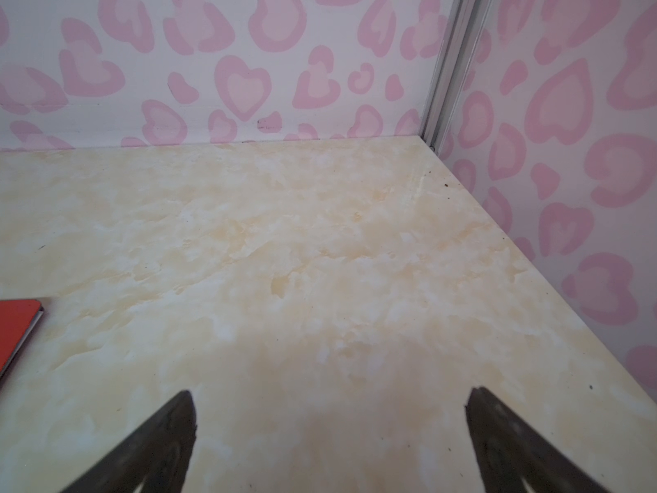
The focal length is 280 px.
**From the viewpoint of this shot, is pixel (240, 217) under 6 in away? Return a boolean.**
False

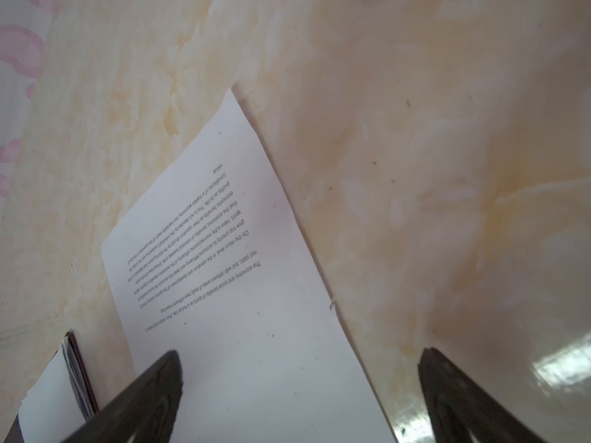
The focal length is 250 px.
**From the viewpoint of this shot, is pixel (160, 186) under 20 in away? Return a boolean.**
True

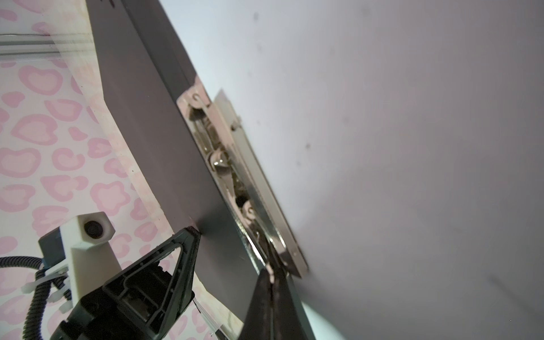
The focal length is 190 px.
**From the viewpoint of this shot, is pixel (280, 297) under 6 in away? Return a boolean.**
True

